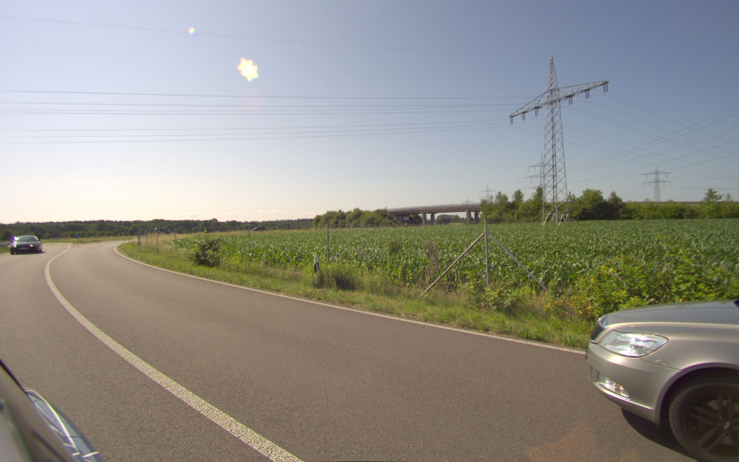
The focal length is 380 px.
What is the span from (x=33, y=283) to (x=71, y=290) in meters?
3.14

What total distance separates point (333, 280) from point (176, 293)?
422cm

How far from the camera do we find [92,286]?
11776 millimetres

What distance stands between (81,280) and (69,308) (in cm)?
657

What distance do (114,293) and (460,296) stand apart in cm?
939

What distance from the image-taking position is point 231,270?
50.9ft

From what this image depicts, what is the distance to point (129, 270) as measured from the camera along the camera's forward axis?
1739cm

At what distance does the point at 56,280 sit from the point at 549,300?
15455 millimetres

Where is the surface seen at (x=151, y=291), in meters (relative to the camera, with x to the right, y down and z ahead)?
(-5.93, 1.67, 10.74)

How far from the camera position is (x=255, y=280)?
11.8 m

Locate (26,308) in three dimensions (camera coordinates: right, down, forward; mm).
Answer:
(-7056, 1614, 8037)

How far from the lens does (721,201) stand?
7582cm

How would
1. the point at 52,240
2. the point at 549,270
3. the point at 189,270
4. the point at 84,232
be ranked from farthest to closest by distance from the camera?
the point at 52,240 > the point at 84,232 > the point at 189,270 > the point at 549,270

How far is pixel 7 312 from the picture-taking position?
7762 millimetres

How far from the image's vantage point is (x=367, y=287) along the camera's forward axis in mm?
10132

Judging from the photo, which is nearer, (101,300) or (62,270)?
(101,300)

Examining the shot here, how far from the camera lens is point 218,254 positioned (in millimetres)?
17304

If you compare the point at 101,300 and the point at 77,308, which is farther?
the point at 101,300

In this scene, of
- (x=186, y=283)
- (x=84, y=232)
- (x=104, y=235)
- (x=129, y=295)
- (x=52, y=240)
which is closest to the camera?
(x=129, y=295)

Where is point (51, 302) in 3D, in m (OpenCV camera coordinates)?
(-7.28, 1.64, 8.94)

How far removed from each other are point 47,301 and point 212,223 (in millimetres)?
62192

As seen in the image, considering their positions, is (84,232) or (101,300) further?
(84,232)

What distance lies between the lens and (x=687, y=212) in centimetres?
7808
